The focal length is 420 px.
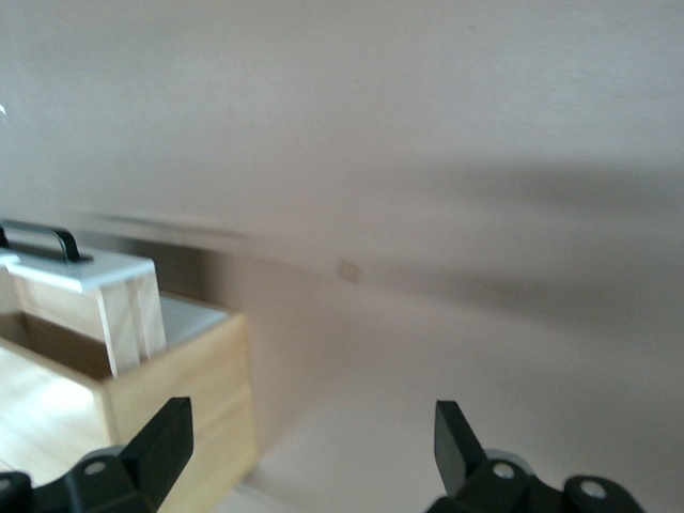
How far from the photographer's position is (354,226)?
442 millimetres

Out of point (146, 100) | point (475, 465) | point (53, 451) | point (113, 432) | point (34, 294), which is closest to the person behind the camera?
point (475, 465)

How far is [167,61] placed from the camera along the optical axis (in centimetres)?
50.5

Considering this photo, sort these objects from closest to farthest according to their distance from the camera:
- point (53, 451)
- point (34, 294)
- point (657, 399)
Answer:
point (657, 399), point (53, 451), point (34, 294)

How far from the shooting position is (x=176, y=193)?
1.838ft

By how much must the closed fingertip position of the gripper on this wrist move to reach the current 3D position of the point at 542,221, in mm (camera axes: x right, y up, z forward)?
(180, 91, 188)

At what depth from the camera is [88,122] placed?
24.08 inches

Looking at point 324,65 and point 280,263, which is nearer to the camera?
point 324,65

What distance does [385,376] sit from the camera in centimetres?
47.5

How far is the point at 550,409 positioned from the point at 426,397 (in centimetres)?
12.4

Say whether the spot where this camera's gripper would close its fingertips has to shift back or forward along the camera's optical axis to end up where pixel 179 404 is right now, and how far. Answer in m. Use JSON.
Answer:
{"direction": "back", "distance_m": 0.023}

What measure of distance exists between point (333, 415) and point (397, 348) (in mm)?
144

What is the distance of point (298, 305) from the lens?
0.51m

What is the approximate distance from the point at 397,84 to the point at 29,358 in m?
0.48

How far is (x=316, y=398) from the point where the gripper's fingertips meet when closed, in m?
0.39

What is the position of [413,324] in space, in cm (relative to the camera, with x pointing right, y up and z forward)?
(7.2, -7.0, 43.9)

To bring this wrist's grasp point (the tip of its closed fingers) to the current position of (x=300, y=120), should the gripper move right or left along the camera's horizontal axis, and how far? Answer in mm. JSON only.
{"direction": "left", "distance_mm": 36}

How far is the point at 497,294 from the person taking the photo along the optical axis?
1.271 feet

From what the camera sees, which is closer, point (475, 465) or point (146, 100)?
point (475, 465)

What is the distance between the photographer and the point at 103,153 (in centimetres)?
61.4

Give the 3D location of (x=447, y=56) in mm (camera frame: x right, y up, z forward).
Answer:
(88, 173, 353)

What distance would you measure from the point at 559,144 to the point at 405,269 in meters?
0.18

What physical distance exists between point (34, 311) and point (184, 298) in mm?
243

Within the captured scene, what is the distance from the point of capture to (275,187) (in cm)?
47.7

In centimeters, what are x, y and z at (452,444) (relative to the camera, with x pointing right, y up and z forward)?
(3.2, -5.5, 12.2)

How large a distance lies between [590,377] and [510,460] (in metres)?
0.32

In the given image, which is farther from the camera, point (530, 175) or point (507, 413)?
point (507, 413)
